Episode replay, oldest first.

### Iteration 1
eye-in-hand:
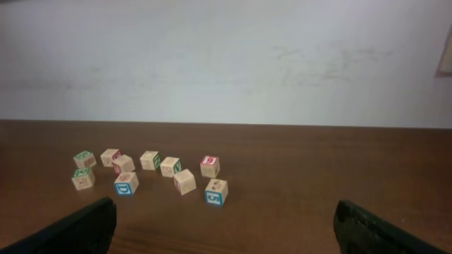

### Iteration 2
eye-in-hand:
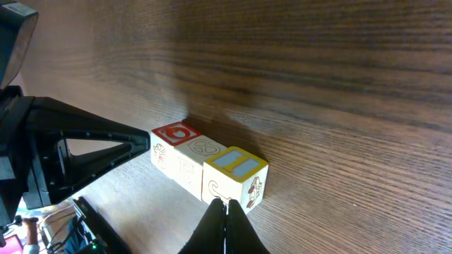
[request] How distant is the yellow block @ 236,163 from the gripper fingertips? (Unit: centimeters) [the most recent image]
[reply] 4.9
